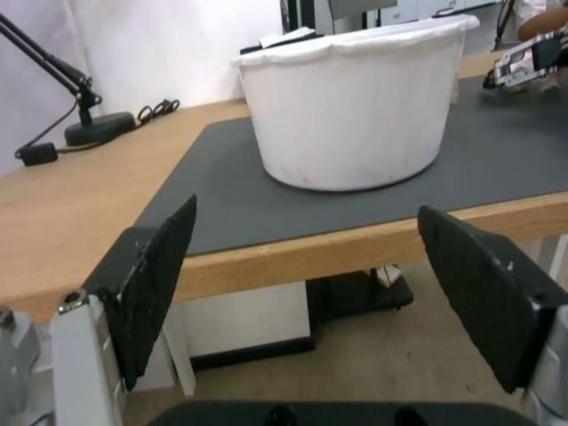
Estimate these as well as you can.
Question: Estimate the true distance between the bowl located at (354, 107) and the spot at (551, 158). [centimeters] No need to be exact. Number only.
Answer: 19

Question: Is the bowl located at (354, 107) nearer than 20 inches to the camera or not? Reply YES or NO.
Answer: YES.

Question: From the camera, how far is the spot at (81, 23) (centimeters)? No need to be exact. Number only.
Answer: 75

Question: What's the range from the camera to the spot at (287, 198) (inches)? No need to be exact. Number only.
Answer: 11

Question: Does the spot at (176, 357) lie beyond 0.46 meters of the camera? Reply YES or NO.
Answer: YES.

